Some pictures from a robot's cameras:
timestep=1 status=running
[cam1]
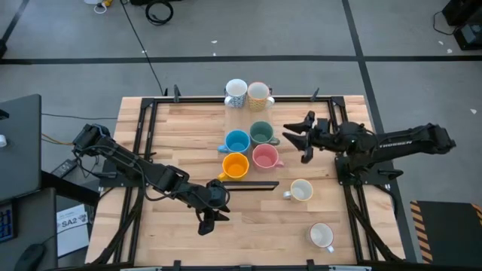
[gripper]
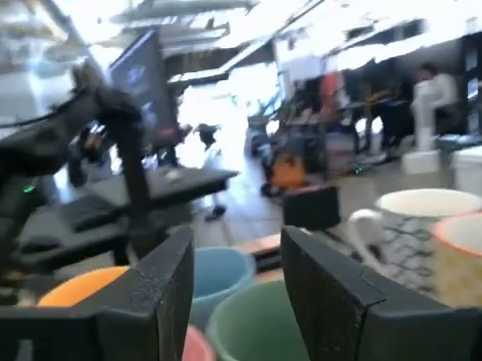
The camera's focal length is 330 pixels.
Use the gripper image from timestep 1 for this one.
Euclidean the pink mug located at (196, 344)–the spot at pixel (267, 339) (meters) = 0.07
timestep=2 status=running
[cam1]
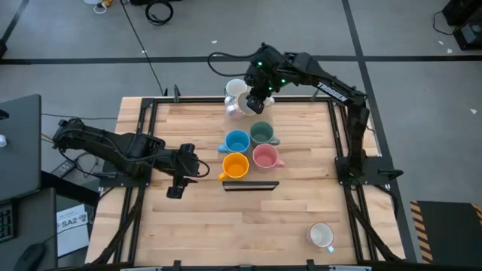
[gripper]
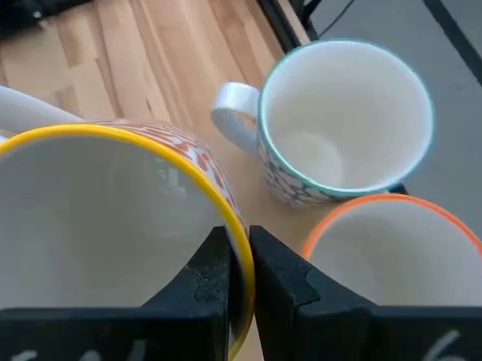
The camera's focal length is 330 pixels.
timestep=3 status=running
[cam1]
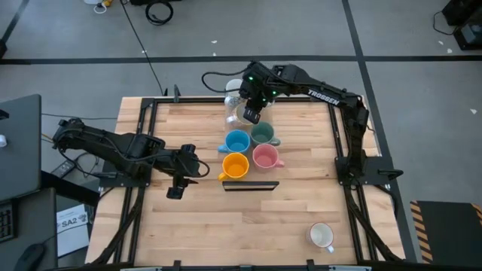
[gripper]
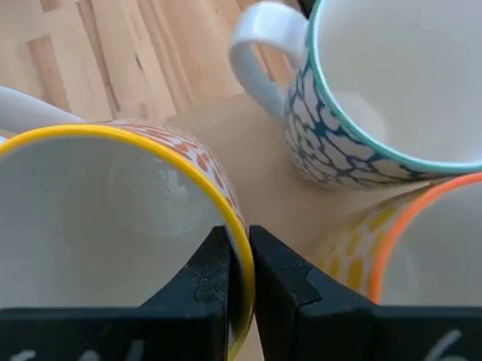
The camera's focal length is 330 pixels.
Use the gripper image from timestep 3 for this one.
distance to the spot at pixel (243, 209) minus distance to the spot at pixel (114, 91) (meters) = -0.17
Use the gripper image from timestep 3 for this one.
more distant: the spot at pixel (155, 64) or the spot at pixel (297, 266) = spot at pixel (155, 64)
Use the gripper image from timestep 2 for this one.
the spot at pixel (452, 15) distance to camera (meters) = 1.50
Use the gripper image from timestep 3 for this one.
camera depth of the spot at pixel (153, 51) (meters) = 0.40
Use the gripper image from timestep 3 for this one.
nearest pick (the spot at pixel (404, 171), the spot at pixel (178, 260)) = spot at pixel (404, 171)
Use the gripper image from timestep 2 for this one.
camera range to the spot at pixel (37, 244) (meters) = 0.12
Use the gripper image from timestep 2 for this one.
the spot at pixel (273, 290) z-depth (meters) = 0.08
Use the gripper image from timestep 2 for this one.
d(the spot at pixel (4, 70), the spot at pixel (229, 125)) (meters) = 0.47
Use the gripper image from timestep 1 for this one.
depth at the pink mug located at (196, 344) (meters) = 0.18
